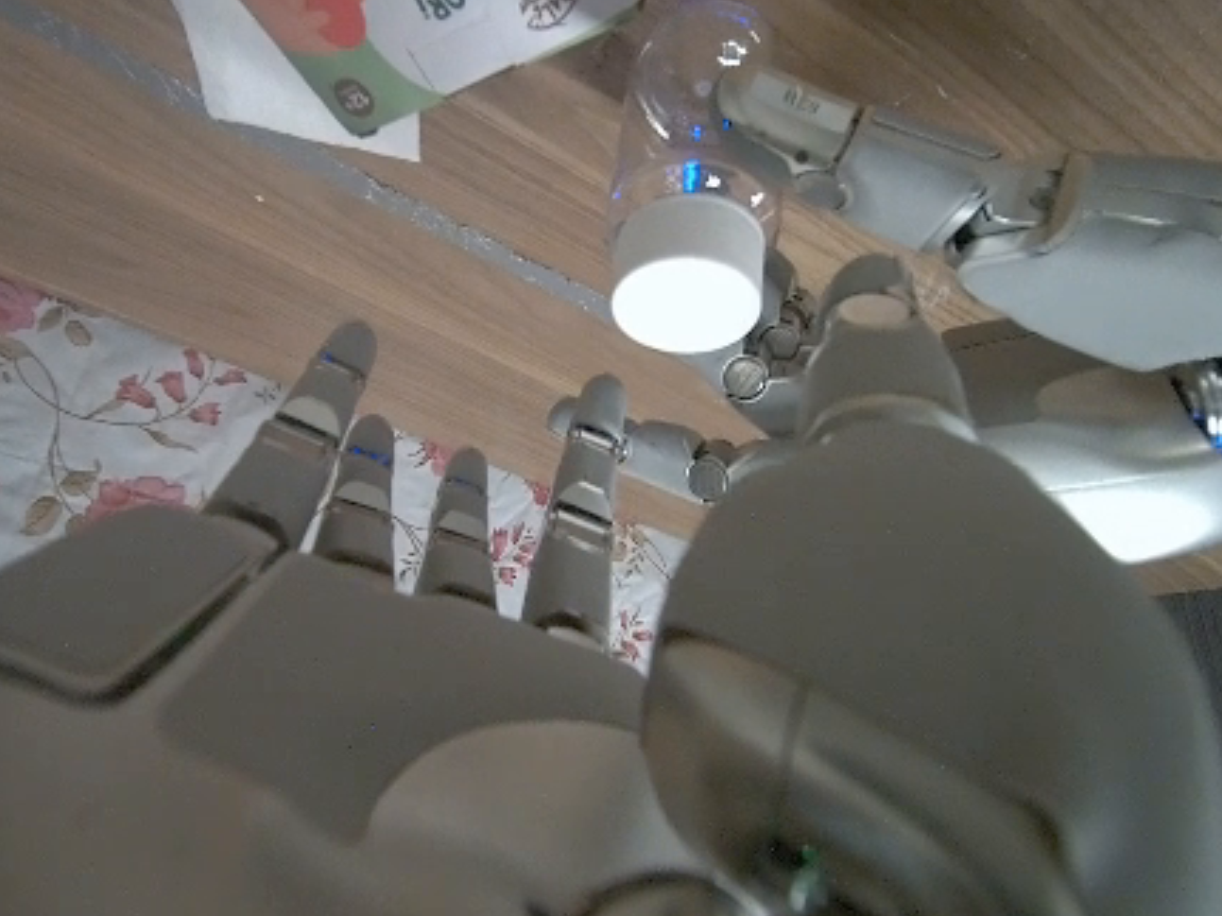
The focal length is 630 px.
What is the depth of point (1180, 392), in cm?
14.2
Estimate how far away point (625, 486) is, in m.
0.622
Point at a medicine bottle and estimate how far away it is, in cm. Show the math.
Position in the image: (704, 97)
Edges: (613, 177), (789, 177)
Size in pixels = 789 − 613 = 176 px
Actual size ≈ 4.4 cm
Distance from the camera = focal length × actual size ÷ size in pixels = 630 × 4.4 ÷ 176 = 15.8 cm
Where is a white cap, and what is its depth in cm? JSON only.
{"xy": [690, 285], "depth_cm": 15.4}
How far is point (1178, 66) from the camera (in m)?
0.226
